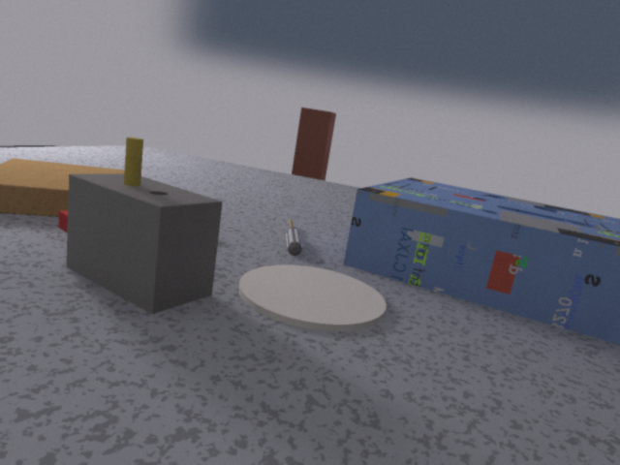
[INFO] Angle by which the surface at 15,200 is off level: 90 deg
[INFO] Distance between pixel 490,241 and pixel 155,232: 0.218 m
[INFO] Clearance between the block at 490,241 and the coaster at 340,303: 0.033 m
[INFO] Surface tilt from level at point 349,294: 0 deg
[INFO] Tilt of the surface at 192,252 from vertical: 0 deg
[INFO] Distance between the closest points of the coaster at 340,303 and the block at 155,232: 0.016 m
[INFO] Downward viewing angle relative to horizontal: 14 deg
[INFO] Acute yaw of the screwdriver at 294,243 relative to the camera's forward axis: 7 deg
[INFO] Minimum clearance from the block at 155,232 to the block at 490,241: 0.128 m
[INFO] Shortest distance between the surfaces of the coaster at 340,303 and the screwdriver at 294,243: 0.030 m
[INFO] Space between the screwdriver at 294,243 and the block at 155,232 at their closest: 0.103 m
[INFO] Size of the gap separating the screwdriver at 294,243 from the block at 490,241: 0.034 m
